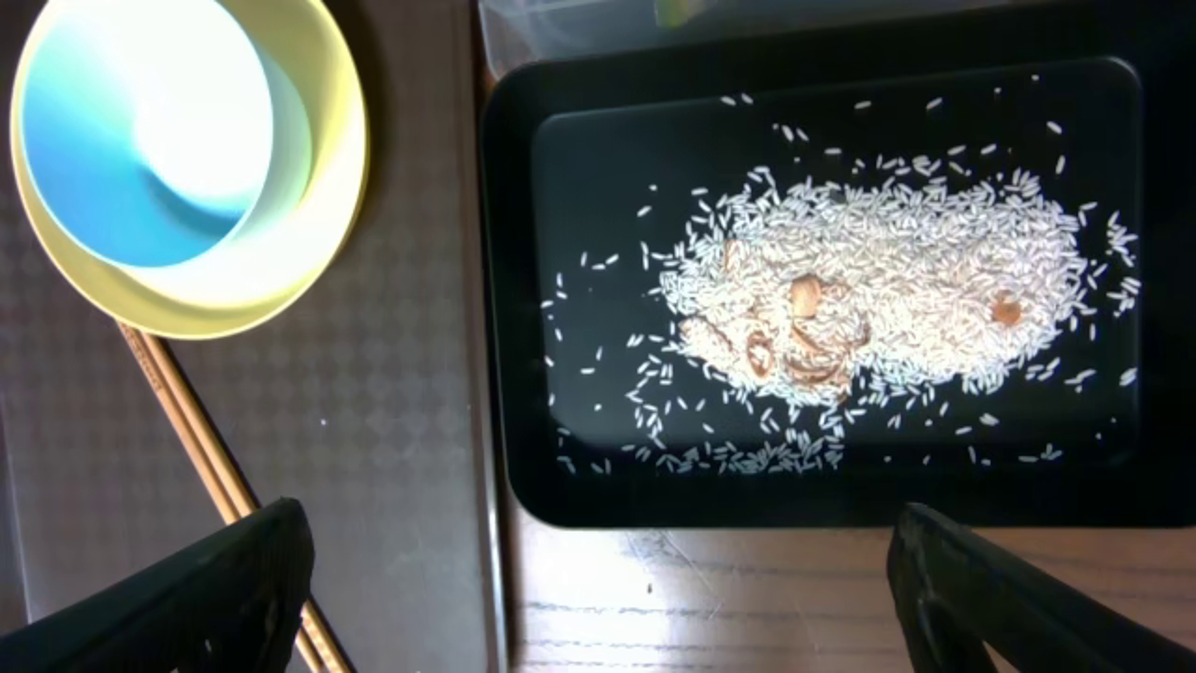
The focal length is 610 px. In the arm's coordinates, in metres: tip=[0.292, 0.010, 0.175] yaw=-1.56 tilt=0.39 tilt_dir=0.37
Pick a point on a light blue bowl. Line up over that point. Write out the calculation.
Light blue bowl: at (146, 114)
Going straight down, the gripper lands at: (652, 385)
Gap right in the picture ≈ -0.254 m
Gap up in the picture ≈ 0.129 m
Picture right, in the arm's axes = (cos(yaw), sin(yaw)) = (cos(-1.56), sin(-1.56)) = (0.011, -1.000)
Picture up, in the arm's axes = (-sin(yaw), cos(yaw)) = (1.000, 0.011)
Move = gap right × picture right + gap up × picture up = -0.254 × (0.011, -1.000) + 0.129 × (1.000, 0.011) = (0.126, 0.255) m
New position = tip + move = (0.292, 0.010) + (0.126, 0.255) = (0.418, 0.265) m
Length of the move = √(0.126² + 0.255²) = 0.284 m
Lined up to begin with (within 0.02 m)? 0.284 ≥ 0.02, so no
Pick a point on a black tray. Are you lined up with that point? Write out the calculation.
Black tray: at (604, 128)
Going straight down, the gripper lands at: (652, 385)
Gap right in the picture ≈ -0.023 m
Gap up in the picture ≈ 0.115 m
Picture right, in the arm's axes = (cos(yaw), sin(yaw)) = (cos(-1.56), sin(-1.56)) = (0.011, -1.000)
Picture up, in the arm's axes = (-sin(yaw), cos(yaw)) = (1.000, 0.011)
Move = gap right × picture right + gap up × picture up = -0.023 × (0.011, -1.000) + 0.115 × (1.000, 0.011) = (0.115, 0.024) m
New position = tip + move = (0.292, 0.010) + (0.115, 0.024) = (0.407, 0.034) m
Length of the move = √(0.115² + 0.024²) = 0.117 m
Lined up (within 0.02 m)? 0.117 ≥ 0.02, so no
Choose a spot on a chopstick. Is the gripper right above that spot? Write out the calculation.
Chopstick: at (221, 479)
Going straight down, the gripper lands at: (652, 385)
Gap right in the picture ≈ -0.224 m
Gap up in the picture ≈ -0.058 m
Picture right, in the arm's axes = (cos(yaw), sin(yaw)) = (cos(-1.56), sin(-1.56)) = (0.011, -1.000)
Picture up, in the arm's axes = (-sin(yaw), cos(yaw)) = (1.000, 0.011)
Move = gap right × picture right + gap up × picture up = -0.224 × (0.011, -1.000) + (-0.058) × (1.000, 0.011) = (-0.060, 0.223) m
New position = tip + move = (0.292, 0.010) + (-0.060, 0.223) = (0.232, 0.233) m
Length of the move = √((-0.060)² + 0.223²) = 0.231 m
Lined up (within 0.02 m)? 0.231 ≥ 0.02, so no
